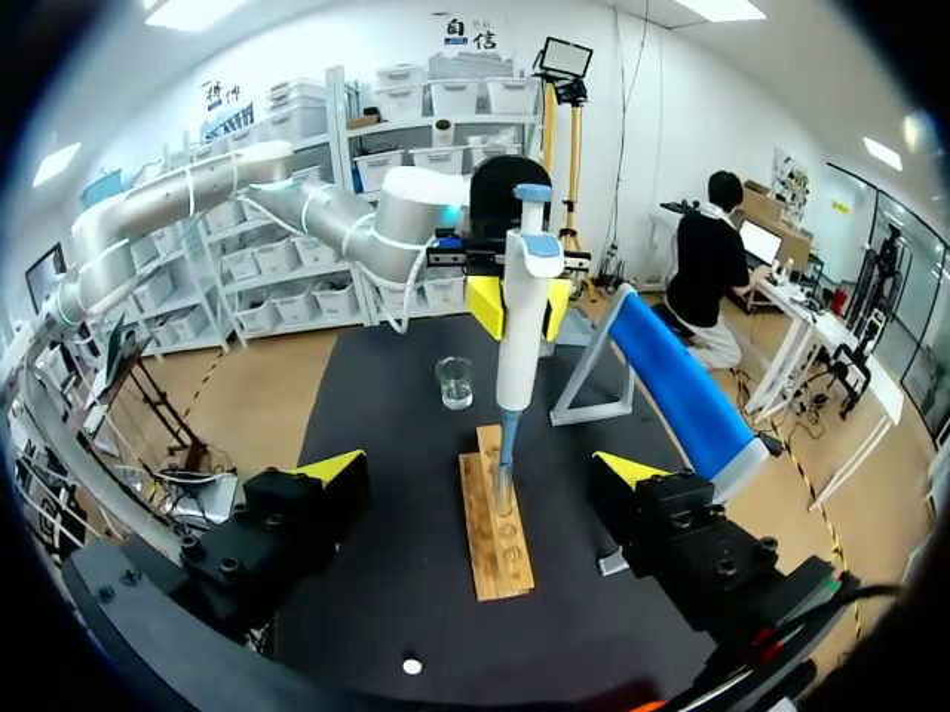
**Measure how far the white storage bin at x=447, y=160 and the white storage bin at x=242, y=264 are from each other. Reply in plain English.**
The direct distance between the white storage bin at x=447, y=160 and the white storage bin at x=242, y=264 works out to 1.616 metres.

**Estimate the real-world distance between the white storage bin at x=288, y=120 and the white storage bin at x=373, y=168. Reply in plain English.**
The Euclidean distance from the white storage bin at x=288, y=120 to the white storage bin at x=373, y=168 measures 0.660 metres.

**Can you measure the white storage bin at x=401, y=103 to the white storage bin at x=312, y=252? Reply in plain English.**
The actual distance between the white storage bin at x=401, y=103 and the white storage bin at x=312, y=252 is close to 1.080 metres.

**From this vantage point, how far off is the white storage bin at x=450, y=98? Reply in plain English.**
The z-distance from the camera to the white storage bin at x=450, y=98 is 1.343 metres.

